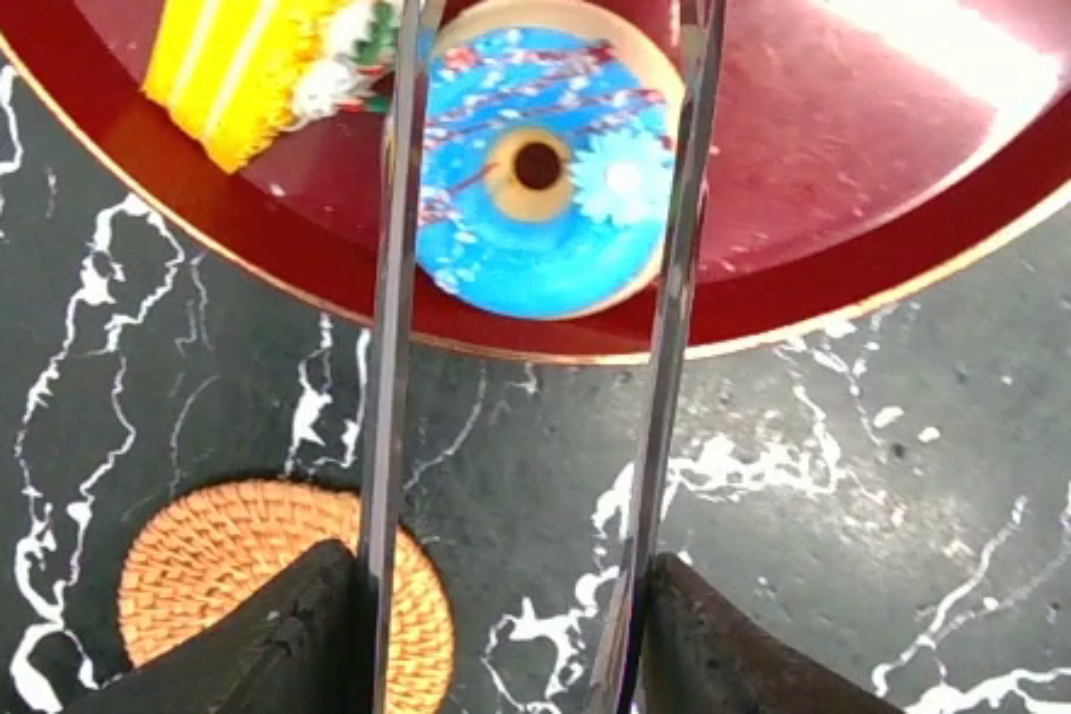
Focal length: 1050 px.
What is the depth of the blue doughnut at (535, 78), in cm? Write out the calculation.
Actual span ≈ 5.8 cm
Edges: (540, 317), (551, 31)
Span in the image = √((551 - 540)² + (317 - 31)²) = 286 px
Distance = focal length · actual span / span in the image = 1050 · 5.8 / 286 = 21.3 cm
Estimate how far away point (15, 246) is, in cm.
27.5
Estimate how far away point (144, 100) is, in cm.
24.9
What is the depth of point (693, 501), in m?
0.280
